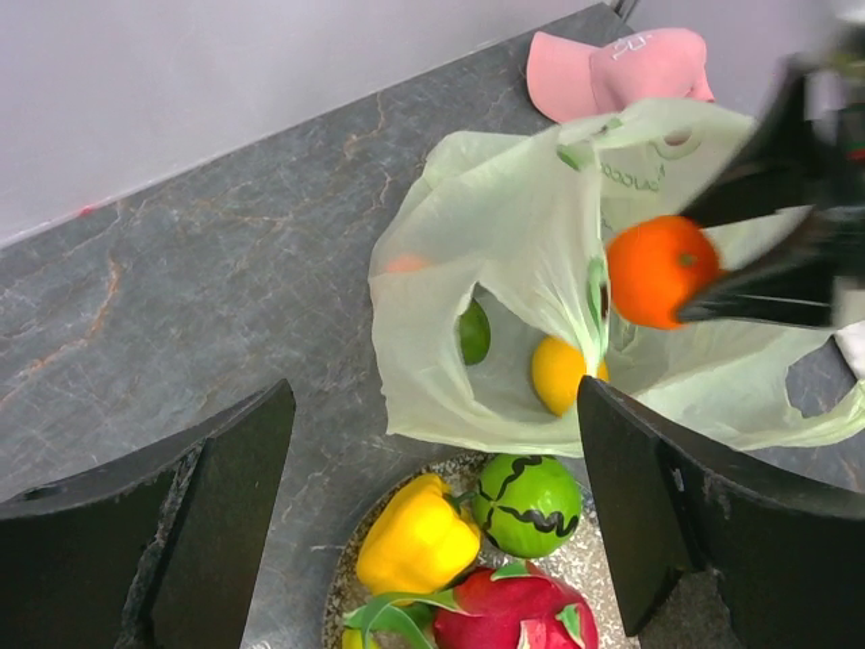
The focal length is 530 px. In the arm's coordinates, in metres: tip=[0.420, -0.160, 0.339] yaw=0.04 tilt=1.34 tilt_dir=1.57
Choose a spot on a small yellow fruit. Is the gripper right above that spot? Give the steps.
Small yellow fruit: pixel (561, 372)
Spot straight below the gripper: (373, 515)
Gap right in the image: about 0.160 m
Gap up in the image: about 0.123 m
Image right, in the arm's axes = (cos(yaw), sin(yaw)) = (cos(0.04), sin(0.04)) = (0.999, 0.040)
Image up, in the arm's axes = (-sin(yaw), cos(yaw)) = (-0.040, 0.999)
Move = gap right * image right + gap up * image up = 0.160 * (0.999, 0.040) + 0.123 * (-0.040, 0.999) = (0.155, 0.129) m
Target = tip + move = (0.420, -0.160) + (0.155, 0.129) = (0.575, -0.031) m
Length of the move = sqrt(0.155^2 + 0.129^2) = 0.202 m
Lined up (within 0.02 m)? 0.202 >= 0.02, so no
